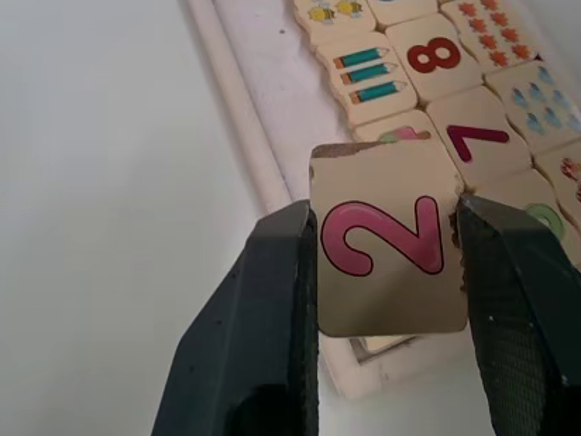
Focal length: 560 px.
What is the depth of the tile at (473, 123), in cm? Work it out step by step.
True size ≈ 3.5 cm
Edges: (457, 94), (503, 177)
Apparent size = √((503 - 457)² + (177 - 94)²) = 95 px
Distance = focal length · true size / apparent size = 560 · 3.5 / 95 = 20.6 cm
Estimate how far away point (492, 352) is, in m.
0.08
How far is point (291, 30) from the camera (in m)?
0.21
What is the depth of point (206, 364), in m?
0.06
